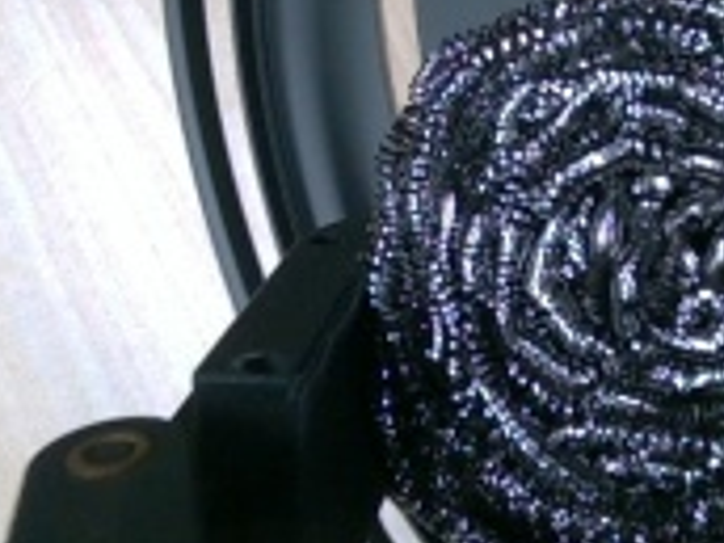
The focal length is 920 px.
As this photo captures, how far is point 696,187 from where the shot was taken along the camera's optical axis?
0.218 feet

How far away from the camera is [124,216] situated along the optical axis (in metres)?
0.204

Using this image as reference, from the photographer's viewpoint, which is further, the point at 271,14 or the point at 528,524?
the point at 271,14

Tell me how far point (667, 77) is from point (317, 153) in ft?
0.414

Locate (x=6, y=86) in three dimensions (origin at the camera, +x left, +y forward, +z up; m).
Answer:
(0.074, 0.212, 0.040)

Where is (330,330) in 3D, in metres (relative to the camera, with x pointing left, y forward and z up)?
(0.002, 0.077, -0.005)

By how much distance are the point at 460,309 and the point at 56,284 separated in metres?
0.153

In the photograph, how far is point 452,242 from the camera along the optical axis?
0.073m

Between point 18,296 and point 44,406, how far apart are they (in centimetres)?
2.4

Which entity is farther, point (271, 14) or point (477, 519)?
point (271, 14)

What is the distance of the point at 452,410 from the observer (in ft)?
0.241

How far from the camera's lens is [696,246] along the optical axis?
0.220 feet

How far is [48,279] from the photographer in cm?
20.9

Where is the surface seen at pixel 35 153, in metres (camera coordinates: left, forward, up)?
(0.067, 0.210, 0.025)

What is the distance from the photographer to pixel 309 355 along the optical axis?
0.240 feet

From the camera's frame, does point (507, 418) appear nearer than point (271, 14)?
Yes

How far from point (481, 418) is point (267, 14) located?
0.139 m

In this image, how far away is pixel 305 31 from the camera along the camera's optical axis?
0.191 metres

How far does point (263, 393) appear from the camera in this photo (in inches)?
2.73
